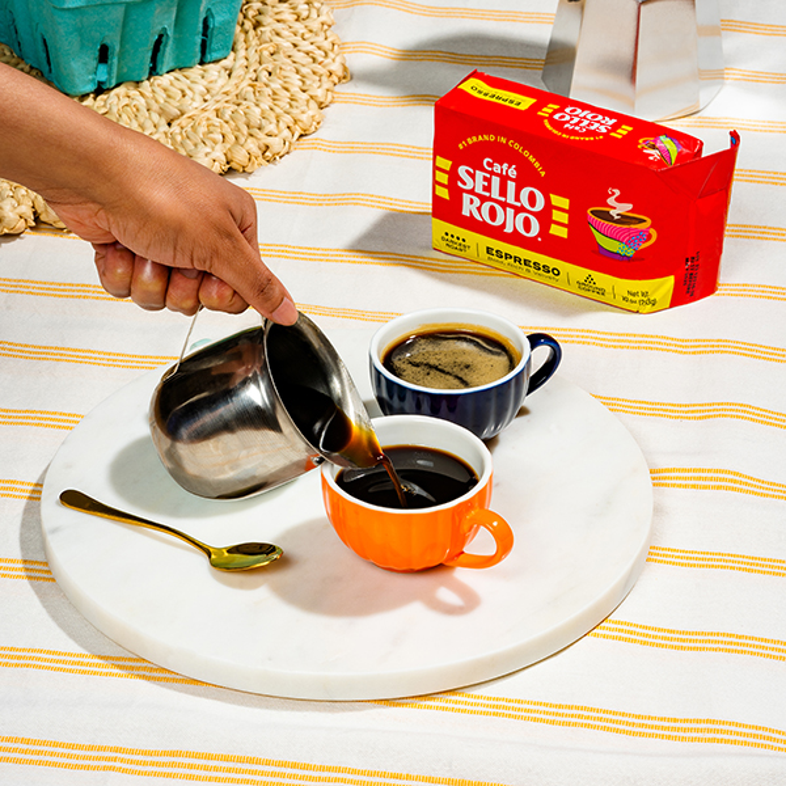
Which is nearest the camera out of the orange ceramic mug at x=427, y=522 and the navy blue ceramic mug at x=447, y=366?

the orange ceramic mug

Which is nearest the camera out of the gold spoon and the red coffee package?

the gold spoon

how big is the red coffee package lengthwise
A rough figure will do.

19 centimetres

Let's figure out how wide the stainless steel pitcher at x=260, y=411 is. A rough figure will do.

10 centimetres

